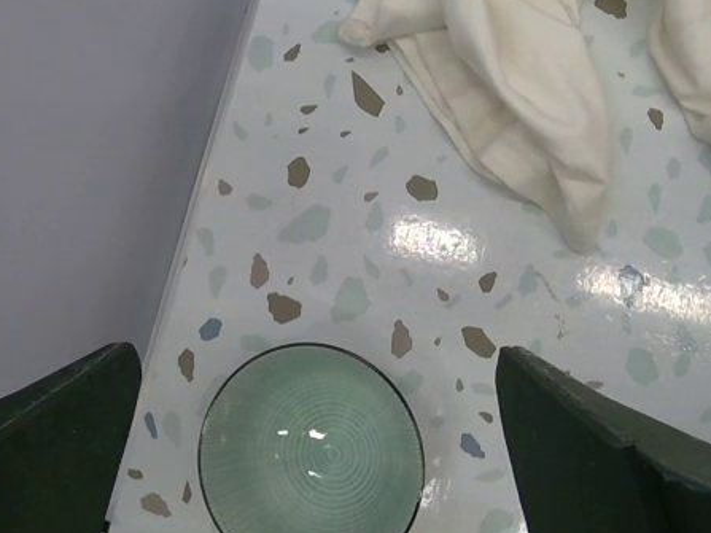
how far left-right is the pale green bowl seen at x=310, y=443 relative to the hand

1.3 cm left

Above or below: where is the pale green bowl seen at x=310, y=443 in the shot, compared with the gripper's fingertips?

Below

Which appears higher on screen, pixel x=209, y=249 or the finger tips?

Pixel x=209, y=249

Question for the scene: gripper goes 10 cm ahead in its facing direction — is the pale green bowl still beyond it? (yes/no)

No

